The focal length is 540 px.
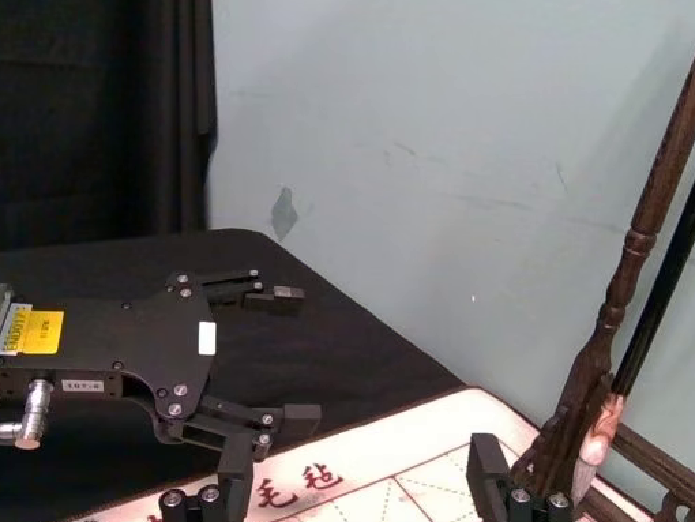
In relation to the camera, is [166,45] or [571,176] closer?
[571,176]

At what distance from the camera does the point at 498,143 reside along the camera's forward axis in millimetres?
453

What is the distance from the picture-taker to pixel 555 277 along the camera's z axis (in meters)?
0.42

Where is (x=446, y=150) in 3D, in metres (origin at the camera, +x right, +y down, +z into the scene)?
(0.090, -0.101, 0.498)

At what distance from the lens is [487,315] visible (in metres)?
0.48

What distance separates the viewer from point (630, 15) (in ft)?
1.18

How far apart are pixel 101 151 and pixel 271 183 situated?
328 mm

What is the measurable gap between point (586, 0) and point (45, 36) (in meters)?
0.74

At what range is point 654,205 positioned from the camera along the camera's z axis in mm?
252

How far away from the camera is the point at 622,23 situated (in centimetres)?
36.4

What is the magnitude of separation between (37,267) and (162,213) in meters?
0.29

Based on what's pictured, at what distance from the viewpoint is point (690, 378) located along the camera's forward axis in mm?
350

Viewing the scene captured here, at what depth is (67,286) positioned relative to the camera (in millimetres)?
579

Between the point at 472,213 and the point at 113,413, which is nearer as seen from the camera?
the point at 113,413

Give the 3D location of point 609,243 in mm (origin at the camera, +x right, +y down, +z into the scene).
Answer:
(187, -12, 385)

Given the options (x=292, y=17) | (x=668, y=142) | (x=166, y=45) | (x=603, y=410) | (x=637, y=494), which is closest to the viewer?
(x=668, y=142)

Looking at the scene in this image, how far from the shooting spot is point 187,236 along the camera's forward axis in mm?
745

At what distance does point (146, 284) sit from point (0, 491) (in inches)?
12.12

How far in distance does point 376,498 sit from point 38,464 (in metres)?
0.23

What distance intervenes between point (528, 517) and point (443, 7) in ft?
1.49

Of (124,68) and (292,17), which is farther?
(124,68)

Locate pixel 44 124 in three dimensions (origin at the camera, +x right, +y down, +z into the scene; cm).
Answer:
(-46.7, -21.0, 81.8)

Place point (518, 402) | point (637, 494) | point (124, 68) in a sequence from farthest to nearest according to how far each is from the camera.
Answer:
point (124, 68) > point (518, 402) > point (637, 494)
